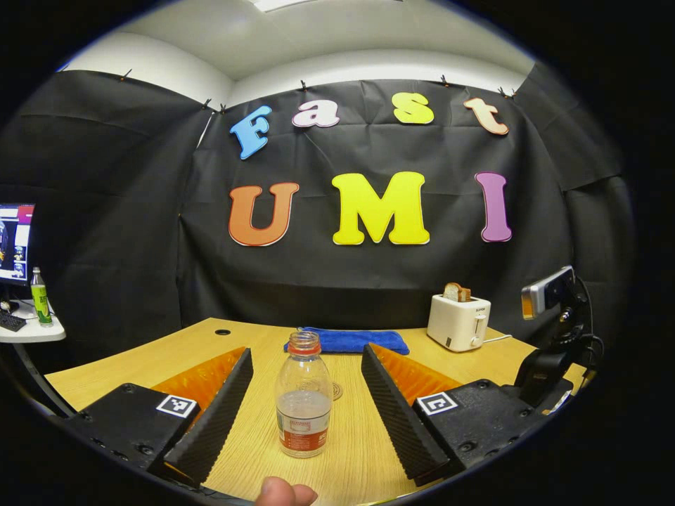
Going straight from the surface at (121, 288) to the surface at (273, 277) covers 57.7 centimeters.
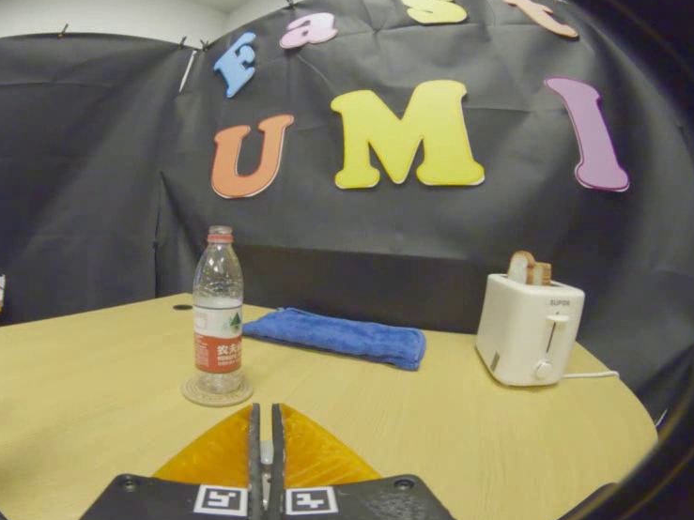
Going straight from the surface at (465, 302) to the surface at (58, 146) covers 136.2 centimeters.
